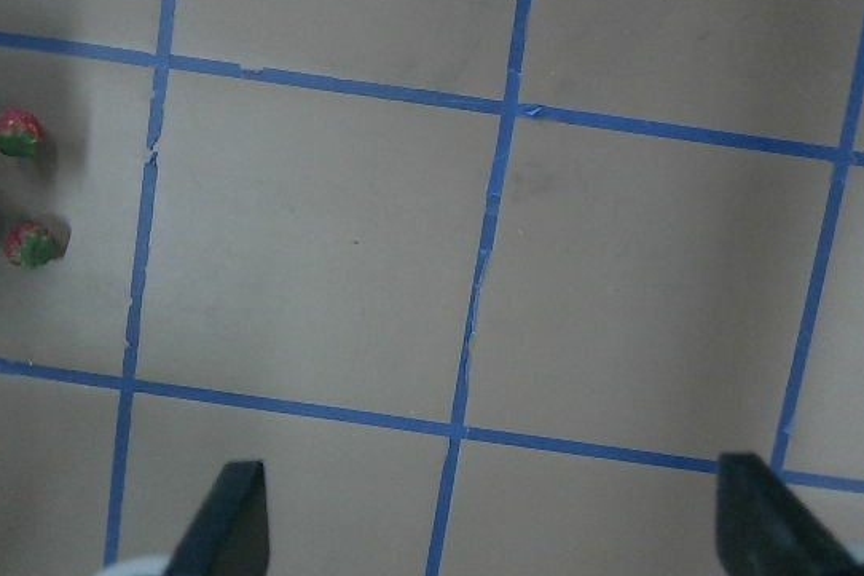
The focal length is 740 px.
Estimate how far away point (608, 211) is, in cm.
52.5
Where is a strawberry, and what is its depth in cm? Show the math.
Position in the image: (16, 133)
Opposite edges: (9, 155), (24, 111)
Size in the image = √((24 - 9)² + (155 - 111)²) = 46 px
Actual size ≈ 3.1 cm
Depth = focal length × actual size / size in the image = 740 × 3.1 / 46 = 49.9 cm
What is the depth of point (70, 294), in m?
0.540
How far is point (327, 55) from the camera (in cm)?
51.4
